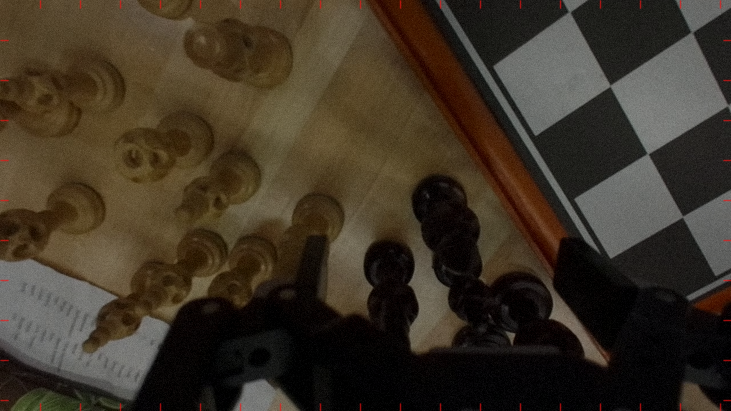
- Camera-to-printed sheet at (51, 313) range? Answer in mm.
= 272
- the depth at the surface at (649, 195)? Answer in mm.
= 212
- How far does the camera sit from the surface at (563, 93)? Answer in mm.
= 200
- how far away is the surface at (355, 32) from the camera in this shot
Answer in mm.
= 214
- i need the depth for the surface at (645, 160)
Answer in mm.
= 207
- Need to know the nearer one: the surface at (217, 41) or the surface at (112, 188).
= surface at (217, 41)
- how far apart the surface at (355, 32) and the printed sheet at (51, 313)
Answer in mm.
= 261
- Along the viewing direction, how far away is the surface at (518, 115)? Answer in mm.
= 204
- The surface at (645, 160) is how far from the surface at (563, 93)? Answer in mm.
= 54
